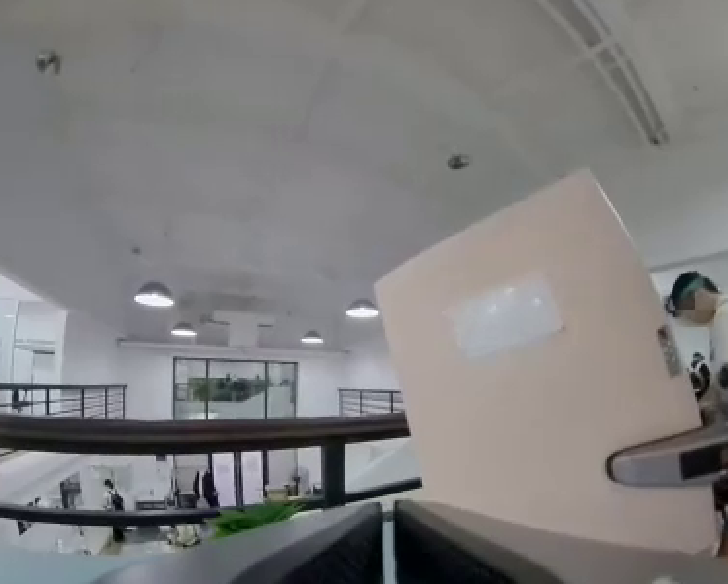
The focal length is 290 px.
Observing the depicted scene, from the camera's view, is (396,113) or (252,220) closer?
(396,113)

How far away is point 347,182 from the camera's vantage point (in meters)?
3.363

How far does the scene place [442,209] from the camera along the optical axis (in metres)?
3.763

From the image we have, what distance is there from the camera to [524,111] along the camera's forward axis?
248.0 centimetres

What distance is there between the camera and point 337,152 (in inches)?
118.25

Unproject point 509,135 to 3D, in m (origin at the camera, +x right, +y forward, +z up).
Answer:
(1.429, 2.747, 1.651)

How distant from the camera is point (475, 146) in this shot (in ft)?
9.574

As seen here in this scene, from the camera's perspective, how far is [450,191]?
350.3cm

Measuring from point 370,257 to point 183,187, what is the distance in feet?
8.922

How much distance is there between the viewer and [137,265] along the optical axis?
12.825ft

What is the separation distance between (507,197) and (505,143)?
84.8 centimetres

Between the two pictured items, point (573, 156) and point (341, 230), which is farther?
point (341, 230)

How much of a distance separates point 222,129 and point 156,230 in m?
1.781

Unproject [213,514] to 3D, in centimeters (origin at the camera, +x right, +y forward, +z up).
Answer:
(-36.7, 51.7, -50.3)

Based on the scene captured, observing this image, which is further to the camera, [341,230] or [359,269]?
[359,269]

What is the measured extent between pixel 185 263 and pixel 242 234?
1.161m

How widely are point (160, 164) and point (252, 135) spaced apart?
101.8 cm

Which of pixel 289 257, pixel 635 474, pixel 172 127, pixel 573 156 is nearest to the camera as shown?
pixel 635 474

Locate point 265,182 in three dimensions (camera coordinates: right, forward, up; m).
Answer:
(-1.082, 3.226, 1.250)

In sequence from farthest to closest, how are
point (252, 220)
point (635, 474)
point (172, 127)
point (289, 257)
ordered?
point (289, 257) > point (252, 220) > point (172, 127) > point (635, 474)

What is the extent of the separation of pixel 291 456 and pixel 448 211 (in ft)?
19.577

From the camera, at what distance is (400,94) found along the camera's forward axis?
8.030 ft

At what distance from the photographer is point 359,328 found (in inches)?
246.83
